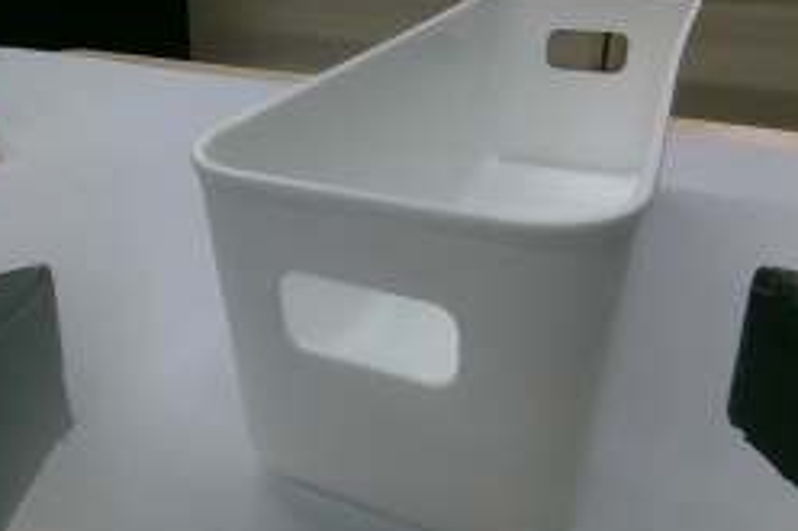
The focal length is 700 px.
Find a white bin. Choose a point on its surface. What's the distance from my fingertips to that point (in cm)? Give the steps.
Where the fingertips would meet: at (385, 283), depth ≈ 11.2 cm
White bin: at (481, 249), depth ≈ 12.5 cm
Ahead = object depth − fingertip depth = 12.5 − 11.2 = 1.3 cm
Right of the fingertips ≈ 1.8 cm
Down from the fingertips ≈ -0.5 cm
Straight-line distance = √(ahead² + right² + down²) = √(1.3² + 1.8² + (-0.5)²) = 2.3 cm
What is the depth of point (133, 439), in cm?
21.4
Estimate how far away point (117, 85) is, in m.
0.563
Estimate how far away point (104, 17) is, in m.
1.556
